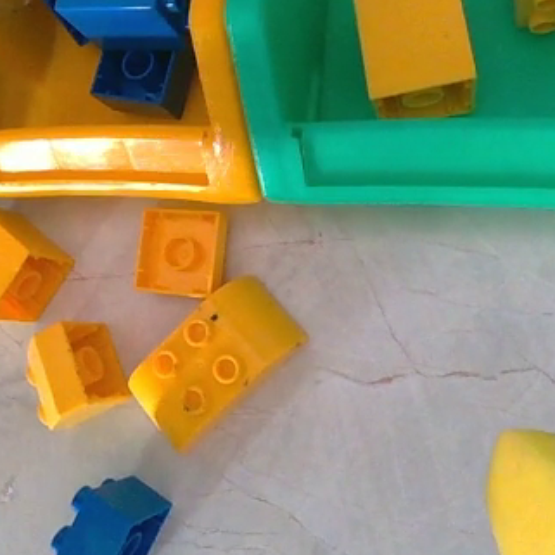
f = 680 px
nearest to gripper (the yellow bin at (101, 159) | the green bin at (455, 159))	The green bin
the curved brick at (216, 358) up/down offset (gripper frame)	Down 73 mm
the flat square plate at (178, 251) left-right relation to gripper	Left
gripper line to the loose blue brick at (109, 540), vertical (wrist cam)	Down 121 mm
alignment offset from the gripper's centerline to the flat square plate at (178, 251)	Left 12 mm and down 52 mm
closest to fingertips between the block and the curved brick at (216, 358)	The curved brick
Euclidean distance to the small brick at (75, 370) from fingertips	153 mm
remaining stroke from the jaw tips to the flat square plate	154 mm
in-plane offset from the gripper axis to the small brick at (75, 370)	Left 47 mm and down 81 mm
